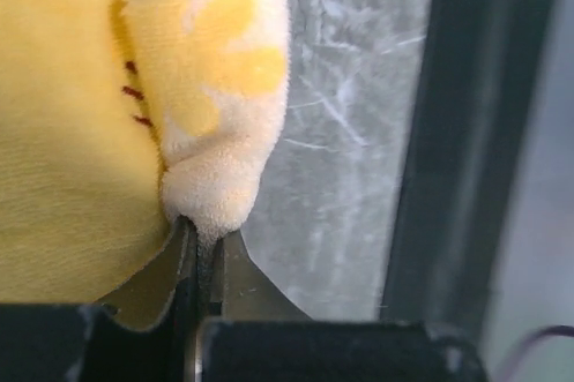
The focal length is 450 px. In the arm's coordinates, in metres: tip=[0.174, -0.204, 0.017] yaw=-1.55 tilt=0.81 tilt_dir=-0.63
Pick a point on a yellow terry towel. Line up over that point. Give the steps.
Yellow terry towel: at (68, 95)
Where the gripper would land: (191, 215)
Offset right in the image ≈ -0.044 m
Offset up in the image ≈ 0.047 m
Image right, in the arm's axes = (cos(yaw), sin(yaw)) = (cos(-1.55), sin(-1.55)) = (0.021, -1.000)
Image up, in the arm's axes = (-sin(yaw), cos(yaw)) = (1.000, 0.021)
Move = offset right * image right + offset up * image up = -0.044 * (0.021, -1.000) + 0.047 * (1.000, 0.021) = (0.046, 0.045) m
Goal = tip + move = (0.174, -0.204) + (0.046, 0.045) = (0.220, -0.159) m
Length of the move = sqrt(0.046^2 + 0.045^2) = 0.064 m
Lined up already (within 0.02 m)? 0.064 >= 0.02, so no
